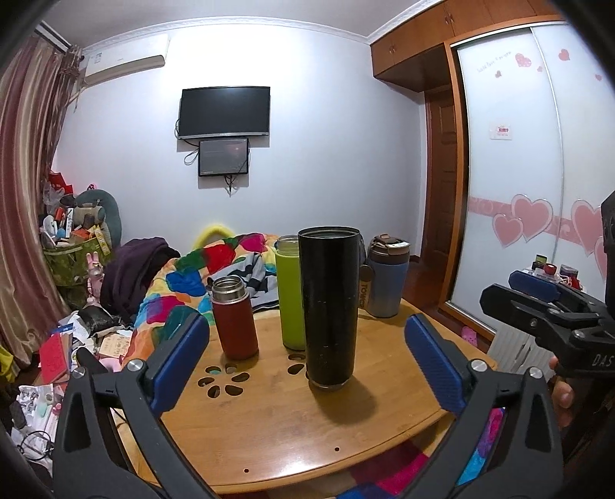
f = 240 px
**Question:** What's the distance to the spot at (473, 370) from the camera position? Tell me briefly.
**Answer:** Looks like 6.2 cm.

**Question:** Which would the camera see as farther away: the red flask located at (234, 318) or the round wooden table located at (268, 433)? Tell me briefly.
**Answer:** The red flask, it's more distant.

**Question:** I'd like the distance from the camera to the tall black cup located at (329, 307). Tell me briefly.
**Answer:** Approximately 23.1 cm.

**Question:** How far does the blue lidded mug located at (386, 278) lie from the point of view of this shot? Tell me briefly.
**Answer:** Around 41.2 cm.

